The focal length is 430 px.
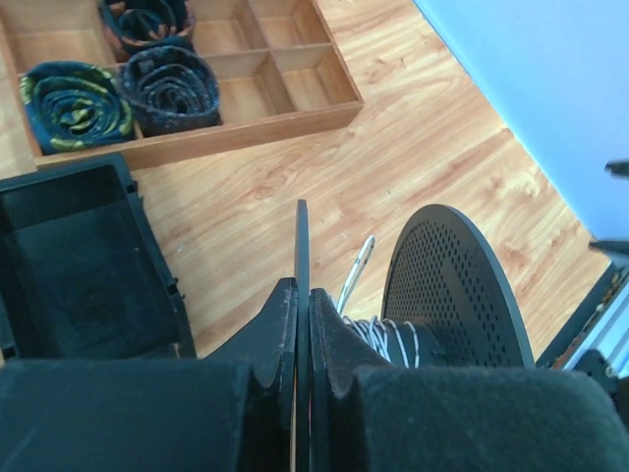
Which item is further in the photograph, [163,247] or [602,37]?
[602,37]

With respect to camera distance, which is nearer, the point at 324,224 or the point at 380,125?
the point at 324,224

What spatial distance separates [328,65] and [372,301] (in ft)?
0.971

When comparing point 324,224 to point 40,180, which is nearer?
point 40,180

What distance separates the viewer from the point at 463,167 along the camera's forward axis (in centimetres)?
59.8

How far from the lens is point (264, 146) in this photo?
1.610ft

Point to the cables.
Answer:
(382, 336)

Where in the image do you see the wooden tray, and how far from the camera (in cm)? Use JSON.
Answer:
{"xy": [207, 134], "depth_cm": 41.7}

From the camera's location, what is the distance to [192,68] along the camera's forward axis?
0.425 m

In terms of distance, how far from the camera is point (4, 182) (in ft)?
1.008

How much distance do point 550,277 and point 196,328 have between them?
0.483m

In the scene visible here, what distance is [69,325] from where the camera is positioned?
0.358 m

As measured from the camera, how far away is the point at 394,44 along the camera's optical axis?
62.9cm

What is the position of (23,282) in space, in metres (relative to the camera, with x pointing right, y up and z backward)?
(-0.251, -0.040, -0.356)

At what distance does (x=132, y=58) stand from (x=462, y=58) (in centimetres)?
56.9

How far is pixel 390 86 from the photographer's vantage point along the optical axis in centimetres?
59.8

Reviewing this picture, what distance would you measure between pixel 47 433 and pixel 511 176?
68.2 cm

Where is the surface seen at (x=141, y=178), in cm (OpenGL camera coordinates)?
(-17.6, 5.8, -42.5)

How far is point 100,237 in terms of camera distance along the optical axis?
39.1cm

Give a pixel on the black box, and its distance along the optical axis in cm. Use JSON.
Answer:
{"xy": [69, 270], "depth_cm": 37.2}
